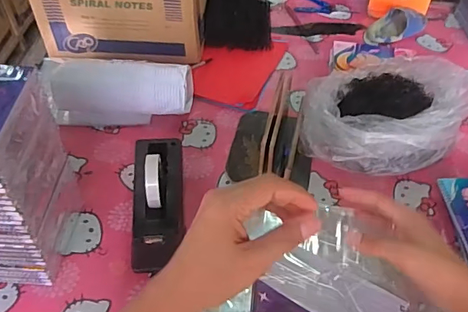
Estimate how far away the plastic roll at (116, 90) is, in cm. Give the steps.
Endpoints: (47, 94), (193, 94)
Real size ~ 28.0 cm
Size in pixels = 193 - 47 = 146 px
Focal length ~ 450 px
Depth = focal length * real size / size in pixels = 450 * 28.0 / 146 = 86.3 cm
